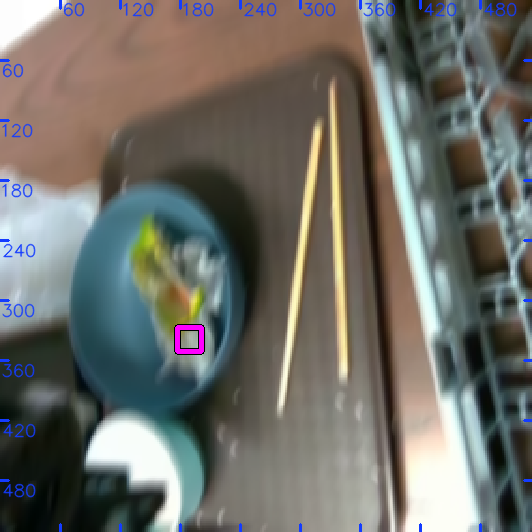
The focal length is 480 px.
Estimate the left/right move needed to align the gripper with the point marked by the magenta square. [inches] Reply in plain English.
My estimate is 3.8 inches to the left.
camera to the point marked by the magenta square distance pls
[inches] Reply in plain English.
That's 16.0 inches.
